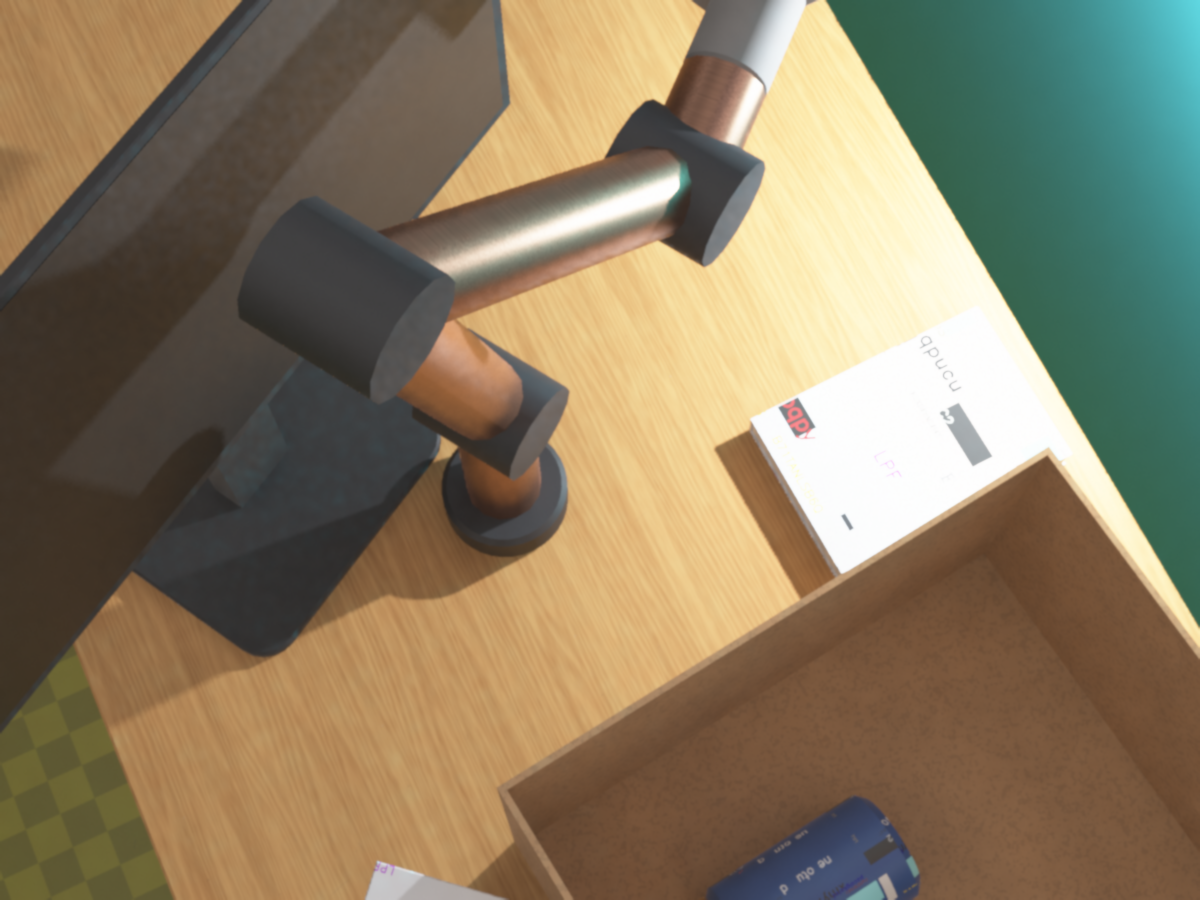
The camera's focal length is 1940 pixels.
In camera coordinates, the book located at (903, 437) has a depth of 1.42 metres.
In camera coordinates, the monitor located at (173, 350) has a depth of 1.14 metres.
In camera coordinates, the spot at pixel (206, 50) has a depth of 0.98 metres.
